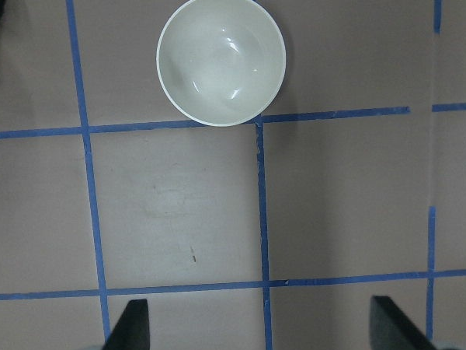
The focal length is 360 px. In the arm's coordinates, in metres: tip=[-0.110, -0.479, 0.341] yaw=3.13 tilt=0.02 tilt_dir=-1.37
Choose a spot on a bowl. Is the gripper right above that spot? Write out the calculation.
Bowl: at (220, 54)
Spot straight below the gripper: (240, 192)
Offset right in the image ~ -0.023 m
Offset up in the image ~ 0.188 m
Image right, in the arm's axes = (cos(yaw), sin(yaw)) = (cos(3.13), sin(3.13)) = (-1.000, 0.012)
Image up, in the arm's axes = (-sin(yaw), cos(yaw)) = (-0.012, -1.000)
Move = offset right * image right + offset up * image up = -0.023 * (-1.000, 0.012) + 0.188 * (-0.012, -1.000) = (0.021, -0.188) m
Target = tip + move = (-0.110, -0.479) + (0.021, -0.188) = (-0.089, -0.667) m
Length of the move = sqrt(0.021**2 + (-0.188)**2) = 0.189 m
Lined up (within 0.02 m)? 0.189 >= 0.02, so no
